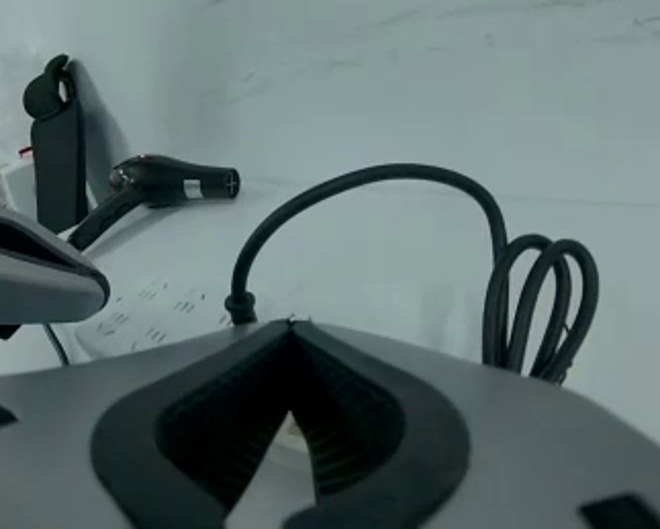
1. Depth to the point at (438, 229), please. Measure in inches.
Depth: 11.4in.
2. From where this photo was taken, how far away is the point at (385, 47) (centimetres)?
Roughly 28.6cm.
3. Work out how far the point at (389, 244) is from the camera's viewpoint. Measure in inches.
That's 11.2in.
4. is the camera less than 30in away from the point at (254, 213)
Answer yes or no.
yes
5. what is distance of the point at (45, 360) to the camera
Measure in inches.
Somewhere near 7.7in.
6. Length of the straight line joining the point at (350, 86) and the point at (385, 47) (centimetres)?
roughly 6.5cm
